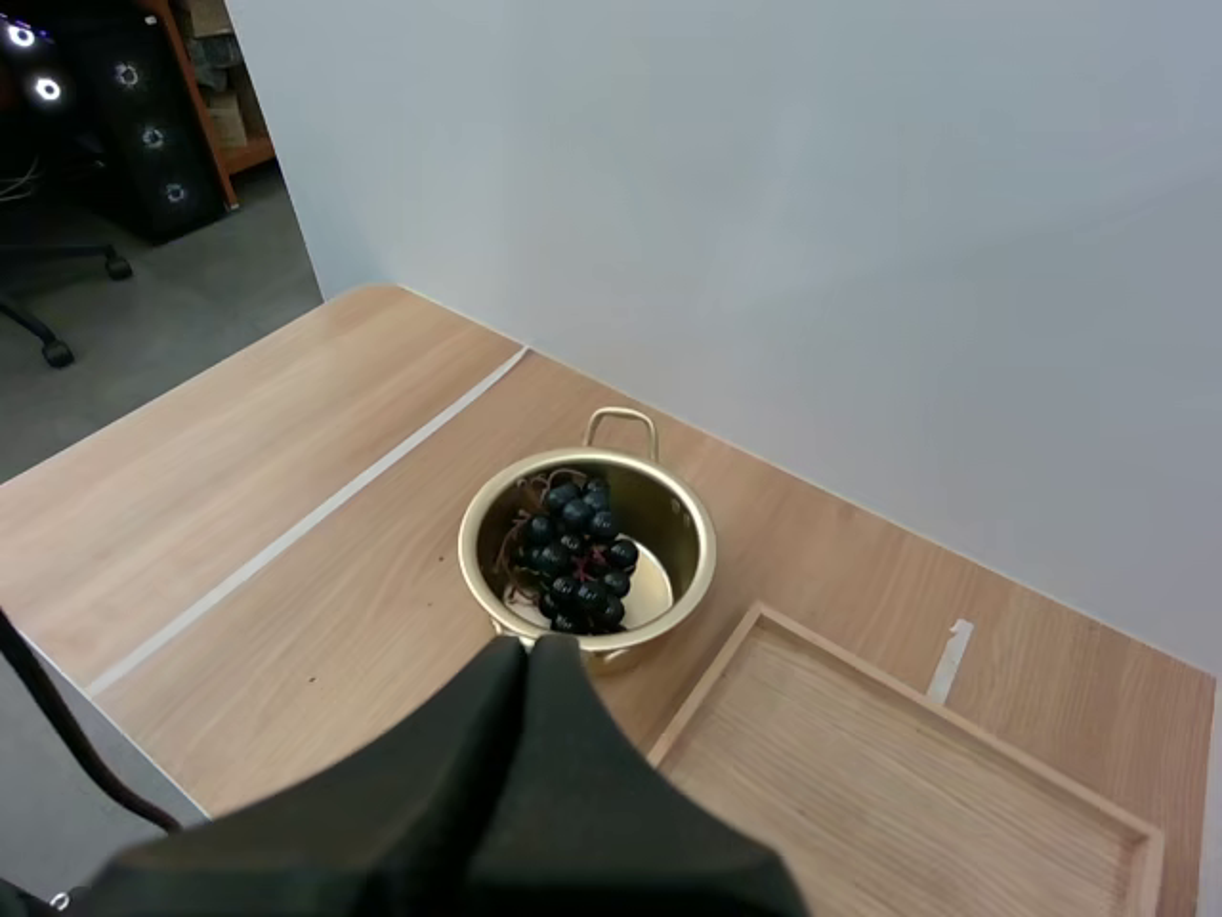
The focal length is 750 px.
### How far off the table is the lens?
roughly 44.8 cm

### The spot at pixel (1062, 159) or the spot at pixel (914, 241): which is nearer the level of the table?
the spot at pixel (914, 241)

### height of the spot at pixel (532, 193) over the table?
roughly 16.8 cm

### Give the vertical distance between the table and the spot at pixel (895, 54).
roughly 32.7 cm

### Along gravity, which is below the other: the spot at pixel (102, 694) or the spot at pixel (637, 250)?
the spot at pixel (102, 694)

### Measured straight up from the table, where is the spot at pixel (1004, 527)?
roughly 4.4 cm

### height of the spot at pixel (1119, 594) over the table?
roughly 3.1 cm

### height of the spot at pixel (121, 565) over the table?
roughly 0.0 cm

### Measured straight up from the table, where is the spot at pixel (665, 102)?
roughly 26.9 cm

